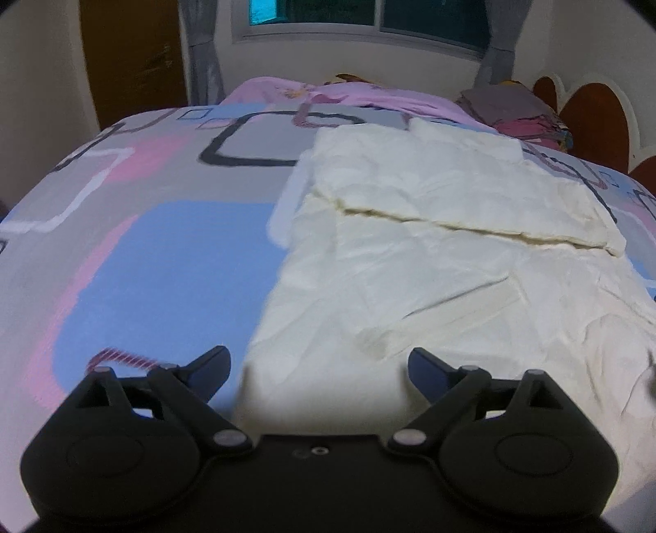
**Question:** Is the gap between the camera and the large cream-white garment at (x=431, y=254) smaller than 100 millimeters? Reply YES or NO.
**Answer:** NO

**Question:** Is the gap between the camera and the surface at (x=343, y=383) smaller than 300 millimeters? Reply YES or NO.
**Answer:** YES

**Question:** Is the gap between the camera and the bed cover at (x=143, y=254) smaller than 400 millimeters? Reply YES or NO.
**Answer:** YES

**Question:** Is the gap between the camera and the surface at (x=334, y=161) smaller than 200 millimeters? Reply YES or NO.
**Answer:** NO

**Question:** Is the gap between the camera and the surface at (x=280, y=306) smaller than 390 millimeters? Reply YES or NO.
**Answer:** YES

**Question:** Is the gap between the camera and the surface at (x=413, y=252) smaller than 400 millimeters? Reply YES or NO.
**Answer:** YES

